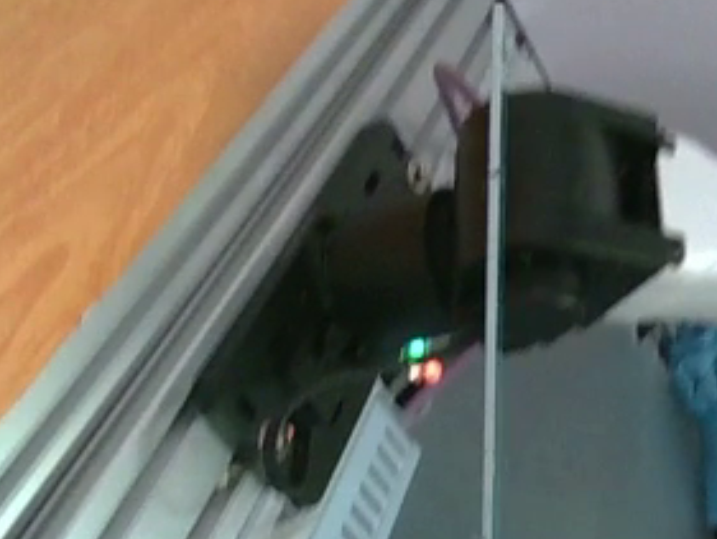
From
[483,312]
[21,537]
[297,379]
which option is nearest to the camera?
[21,537]

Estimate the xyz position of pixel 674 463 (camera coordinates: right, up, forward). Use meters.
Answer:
(0.237, -0.145, 0.724)

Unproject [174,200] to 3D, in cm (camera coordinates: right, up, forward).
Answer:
(-6.8, 2.6, 38.7)

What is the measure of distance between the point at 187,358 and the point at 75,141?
85 mm

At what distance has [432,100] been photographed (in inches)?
22.10

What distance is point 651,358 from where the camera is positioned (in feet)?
2.412

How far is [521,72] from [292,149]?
10.89 inches

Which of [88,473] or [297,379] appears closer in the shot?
[88,473]

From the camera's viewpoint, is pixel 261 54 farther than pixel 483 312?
Yes

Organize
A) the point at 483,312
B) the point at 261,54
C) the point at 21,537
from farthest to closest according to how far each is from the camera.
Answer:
the point at 261,54 → the point at 483,312 → the point at 21,537

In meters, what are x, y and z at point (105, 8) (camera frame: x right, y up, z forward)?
(-0.091, 0.095, 0.380)

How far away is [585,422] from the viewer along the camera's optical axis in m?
0.618

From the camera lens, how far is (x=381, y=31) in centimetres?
54.8

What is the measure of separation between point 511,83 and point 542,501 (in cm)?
28.4

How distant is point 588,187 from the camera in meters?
0.343

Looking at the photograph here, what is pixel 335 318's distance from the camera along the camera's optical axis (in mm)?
415

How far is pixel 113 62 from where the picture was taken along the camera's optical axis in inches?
14.84

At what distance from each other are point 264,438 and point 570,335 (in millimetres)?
303

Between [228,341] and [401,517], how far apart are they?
0.409ft

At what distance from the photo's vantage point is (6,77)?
0.337 m

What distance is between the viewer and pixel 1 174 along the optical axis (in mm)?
328

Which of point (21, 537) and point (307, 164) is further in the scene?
point (307, 164)

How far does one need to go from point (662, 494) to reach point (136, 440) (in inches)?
18.27
